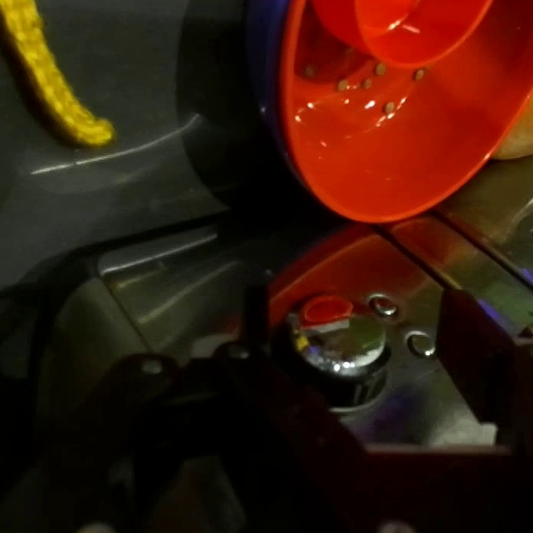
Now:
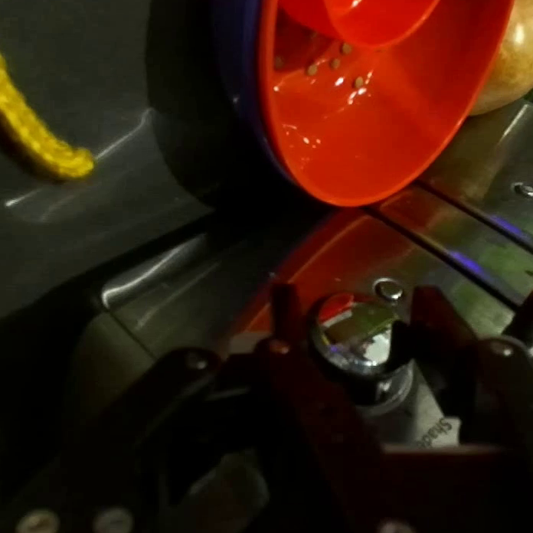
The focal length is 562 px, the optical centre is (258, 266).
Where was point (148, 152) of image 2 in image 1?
[170, 142]
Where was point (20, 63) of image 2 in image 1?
[56, 27]
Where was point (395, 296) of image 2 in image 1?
[388, 312]
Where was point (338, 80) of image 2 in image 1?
[369, 103]
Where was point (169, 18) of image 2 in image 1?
[208, 11]
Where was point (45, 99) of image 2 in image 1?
[76, 66]
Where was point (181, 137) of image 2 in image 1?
[204, 129]
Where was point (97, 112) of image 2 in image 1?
[125, 88]
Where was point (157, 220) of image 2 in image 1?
[169, 207]
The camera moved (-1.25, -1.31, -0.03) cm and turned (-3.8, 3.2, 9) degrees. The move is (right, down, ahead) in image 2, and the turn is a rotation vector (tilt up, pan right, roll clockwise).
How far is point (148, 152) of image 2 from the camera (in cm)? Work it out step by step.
Match in image 1: (170, 142)
Lens distortion: small
Without the rotation = (170, 142) rotated by (3.8, -3.2, -9) degrees = (114, 119)
Disparity in x = 114 - 148 = -34 px
Pixels from centre = 114 - 258 = -144 px
Depth = (focal length * move right - pixels from centre * move ahead) / disparity = (562 * (-1.25) - (-144) * (-0.03)) / (-34) = (-702.5 - 4.32) / (-34) = -706.82 / (-34) = 20.8 cm
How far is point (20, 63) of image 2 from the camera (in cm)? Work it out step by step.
Match in image 1: (56, 27)
Lens distortion: small
Without the rotation = (56, 27) rotated by (3.8, -3.2, -9) degrees = (-27, 15)
Disparity in y = 15 - 63 = -48 px
Pixels from centre = 15 - 266 = -251 px
Depth = (focal length * move down - pixels from centre * move ahead) / disparity = (562 * (-1.31) - (-251) * (-0.03)) / (-48) = (-736.22 - 7.53) / (-48) = -743.75 / (-48) = 15.5 cm
